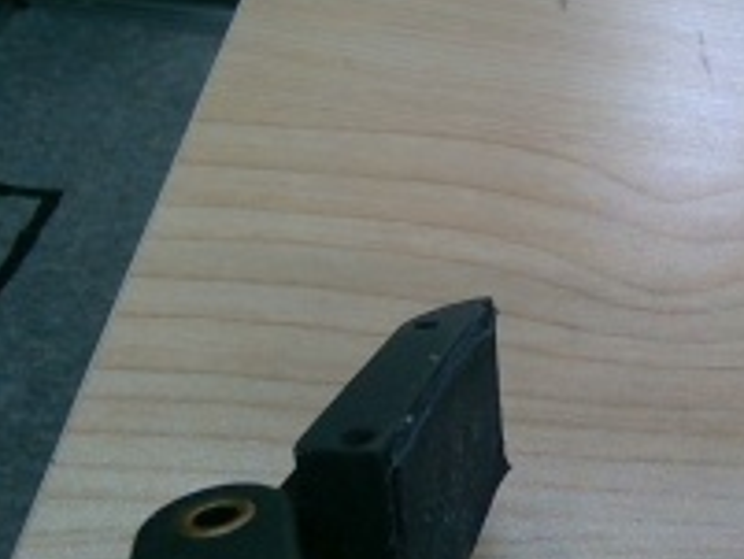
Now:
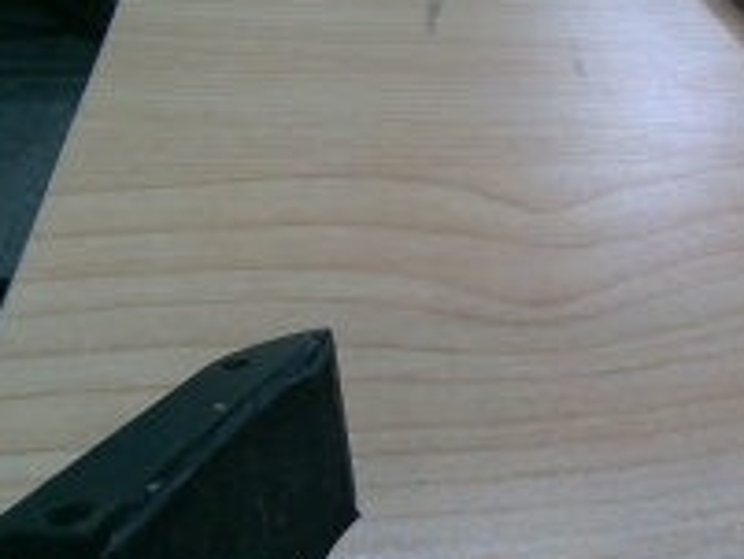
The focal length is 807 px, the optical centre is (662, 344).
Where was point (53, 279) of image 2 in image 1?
[196, 205]
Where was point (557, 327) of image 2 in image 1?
[674, 317]
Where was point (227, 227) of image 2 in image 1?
[362, 176]
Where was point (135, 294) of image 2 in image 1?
[271, 229]
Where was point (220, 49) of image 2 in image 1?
out of view
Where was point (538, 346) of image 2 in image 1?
[656, 333]
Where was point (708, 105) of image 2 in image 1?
out of view
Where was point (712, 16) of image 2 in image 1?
out of view
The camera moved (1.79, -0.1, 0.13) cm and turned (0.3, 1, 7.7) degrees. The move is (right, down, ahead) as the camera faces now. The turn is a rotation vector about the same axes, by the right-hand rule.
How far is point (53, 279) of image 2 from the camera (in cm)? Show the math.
Match in image 1: (196, 205)
Lens distortion: too large to triangulate
Depth ~ 13.6 cm
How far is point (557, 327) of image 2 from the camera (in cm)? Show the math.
Match in image 1: (674, 317)
Lens distortion: small
With the camera's turn undone = (674, 317) rotated by (-0.3, -1, -7.7) degrees = (657, 321)
Parallax in x = 657 - 557 = 100 px
Pixels from centre = 657 - 662 = -5 px
Depth = (focal length * move right - pixels from centre * move ahead) / parallax = (807 * 1.79 - (-5) * 0.13) / 100 = (1444.53 - (-0.65)) / 100 = 1445.18 / 100 = 14.5 cm
